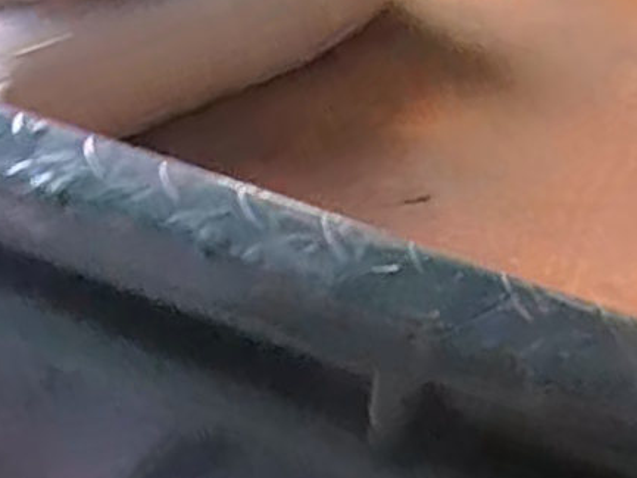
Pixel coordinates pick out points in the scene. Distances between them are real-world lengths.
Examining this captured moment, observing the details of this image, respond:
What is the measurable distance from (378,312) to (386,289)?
1.1 centimetres

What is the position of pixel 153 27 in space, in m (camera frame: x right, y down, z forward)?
(-0.191, -0.246, 1.218)

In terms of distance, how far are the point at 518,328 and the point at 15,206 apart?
241 millimetres

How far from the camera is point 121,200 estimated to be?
474mm

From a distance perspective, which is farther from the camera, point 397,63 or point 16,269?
point 397,63

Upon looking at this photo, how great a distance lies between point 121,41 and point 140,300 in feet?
2.416

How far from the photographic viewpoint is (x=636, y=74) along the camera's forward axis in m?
1.386

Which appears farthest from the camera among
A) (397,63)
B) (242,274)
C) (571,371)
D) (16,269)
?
(397,63)

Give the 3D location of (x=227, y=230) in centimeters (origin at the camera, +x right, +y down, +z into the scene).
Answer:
(-4.0, -0.4, 45.8)

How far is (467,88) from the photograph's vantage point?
1.327 meters

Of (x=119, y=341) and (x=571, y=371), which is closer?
(x=571, y=371)

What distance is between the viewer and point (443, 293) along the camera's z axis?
0.425 m

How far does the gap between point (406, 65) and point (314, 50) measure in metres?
0.120

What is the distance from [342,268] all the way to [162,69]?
835mm

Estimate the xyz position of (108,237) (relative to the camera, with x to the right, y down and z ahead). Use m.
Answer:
(-0.096, -0.001, 0.476)

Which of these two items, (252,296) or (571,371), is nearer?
(571,371)

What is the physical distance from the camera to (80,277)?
0.532 meters

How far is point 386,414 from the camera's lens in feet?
1.490

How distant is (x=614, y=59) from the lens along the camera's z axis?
1.406 m

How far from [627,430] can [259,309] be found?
165 mm

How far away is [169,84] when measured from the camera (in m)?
1.236

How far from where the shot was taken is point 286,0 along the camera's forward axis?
4.223 feet

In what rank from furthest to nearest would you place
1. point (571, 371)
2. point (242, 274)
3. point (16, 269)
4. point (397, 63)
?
point (397, 63) > point (16, 269) > point (242, 274) > point (571, 371)
